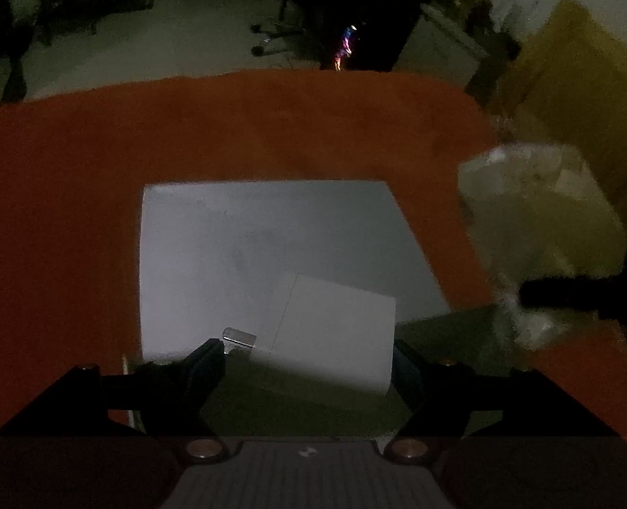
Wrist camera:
Is the separation between the white sheet at x=263, y=229 and the camera under 99 cm? Return JSON. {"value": true}
Is the separation between the spot at pixel x=225, y=59 and the camera under 300 cm? Return JSON. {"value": true}
Is the separation between the orange cloth at x=76, y=196 and the camera under 20 cm? Return JSON. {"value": false}
Is the separation between the spot at pixel x=43, y=136 and the camera under 28 cm? Return JSON. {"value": false}
Is the separation between the spot at pixel x=579, y=247 and the camera under 38 cm? Return JSON. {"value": true}
